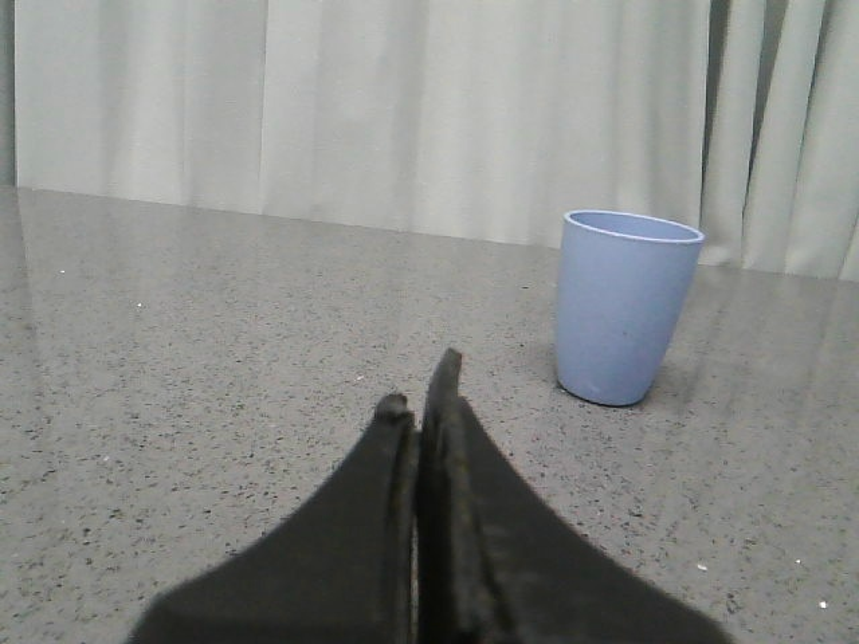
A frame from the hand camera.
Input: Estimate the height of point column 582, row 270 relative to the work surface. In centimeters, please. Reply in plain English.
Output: It's 8.1 centimetres up.
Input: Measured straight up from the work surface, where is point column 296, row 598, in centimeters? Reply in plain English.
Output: It's 12.6 centimetres up.
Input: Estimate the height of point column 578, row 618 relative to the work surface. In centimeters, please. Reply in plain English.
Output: It's 12.6 centimetres up.
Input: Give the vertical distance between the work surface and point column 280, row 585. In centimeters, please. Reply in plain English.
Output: Its height is 12.5 centimetres.
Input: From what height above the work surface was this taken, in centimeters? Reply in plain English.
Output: It's 17.0 centimetres up.
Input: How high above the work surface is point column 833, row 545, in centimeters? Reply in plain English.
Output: Its height is 0.0 centimetres.
